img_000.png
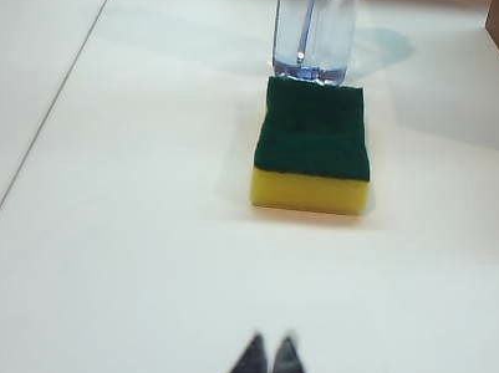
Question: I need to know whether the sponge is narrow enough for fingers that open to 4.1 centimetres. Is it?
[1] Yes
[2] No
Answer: [2] No

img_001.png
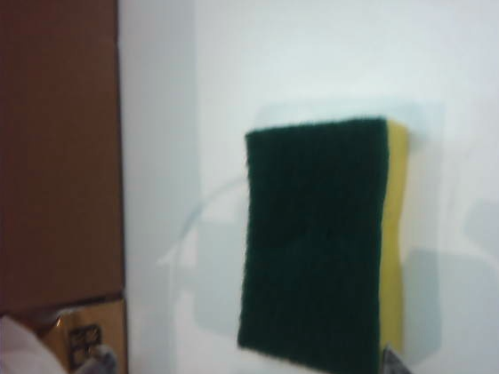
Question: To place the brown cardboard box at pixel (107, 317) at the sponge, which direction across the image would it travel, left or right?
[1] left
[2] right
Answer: [2] right

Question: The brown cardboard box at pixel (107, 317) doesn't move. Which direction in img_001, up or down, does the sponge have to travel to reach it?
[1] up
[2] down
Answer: [2] down

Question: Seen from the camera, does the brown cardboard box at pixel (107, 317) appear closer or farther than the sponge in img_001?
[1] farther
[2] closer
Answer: [1] farther

